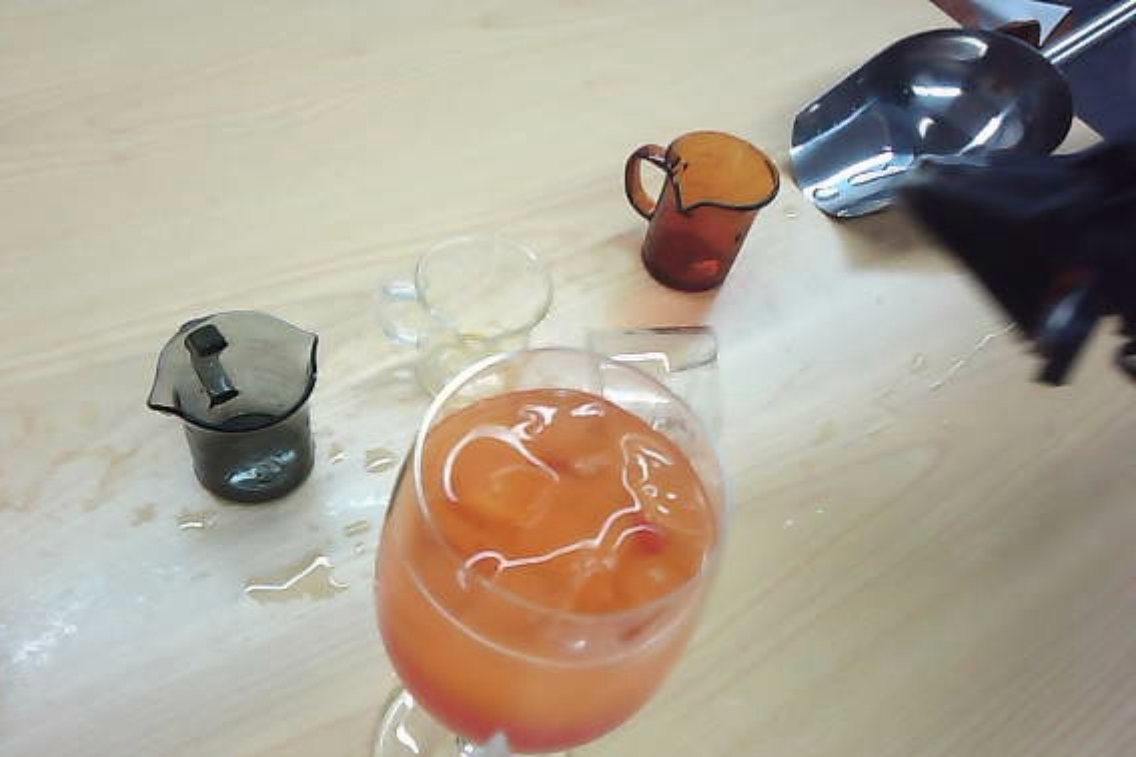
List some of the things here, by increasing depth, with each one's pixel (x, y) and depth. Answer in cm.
amber glass pitcher: [716, 183], 47.3 cm
metal ice scoop: [958, 91], 57.8 cm

